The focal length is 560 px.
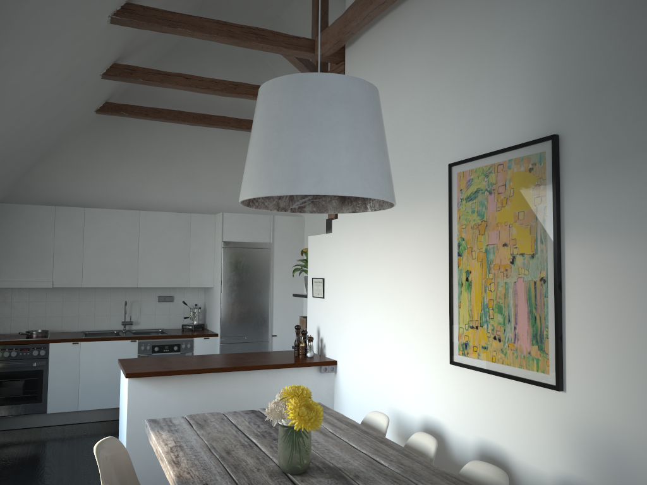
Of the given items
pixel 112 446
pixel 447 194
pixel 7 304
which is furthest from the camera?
pixel 7 304

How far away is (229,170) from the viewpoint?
7555 mm

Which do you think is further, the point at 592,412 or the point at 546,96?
the point at 546,96

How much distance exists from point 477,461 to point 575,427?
458 millimetres

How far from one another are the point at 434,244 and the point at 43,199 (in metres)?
5.10

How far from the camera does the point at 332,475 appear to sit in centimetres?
241

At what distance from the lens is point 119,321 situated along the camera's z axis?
272 inches

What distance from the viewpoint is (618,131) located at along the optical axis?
7.67ft

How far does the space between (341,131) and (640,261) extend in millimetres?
1296

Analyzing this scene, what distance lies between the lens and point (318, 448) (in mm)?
2765

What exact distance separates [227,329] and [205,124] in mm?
2559

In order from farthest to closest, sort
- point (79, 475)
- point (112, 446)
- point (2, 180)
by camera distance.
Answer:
point (2, 180), point (79, 475), point (112, 446)

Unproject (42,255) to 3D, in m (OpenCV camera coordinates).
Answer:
(-3.10, 0.14, 6.17)

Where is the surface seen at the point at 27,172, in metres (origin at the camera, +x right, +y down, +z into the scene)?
(-3.27, -0.77, 6.20)

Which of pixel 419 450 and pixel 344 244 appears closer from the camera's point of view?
pixel 419 450

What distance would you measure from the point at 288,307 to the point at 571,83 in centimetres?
497

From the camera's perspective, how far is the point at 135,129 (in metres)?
7.08

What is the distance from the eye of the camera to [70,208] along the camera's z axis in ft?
20.7

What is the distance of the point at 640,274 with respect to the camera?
2225mm

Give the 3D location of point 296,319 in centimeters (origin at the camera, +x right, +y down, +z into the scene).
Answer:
(-35, 97, 705)

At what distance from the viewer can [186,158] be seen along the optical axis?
732 centimetres

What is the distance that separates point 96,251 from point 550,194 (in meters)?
5.27

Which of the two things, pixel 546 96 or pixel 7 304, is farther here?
pixel 7 304
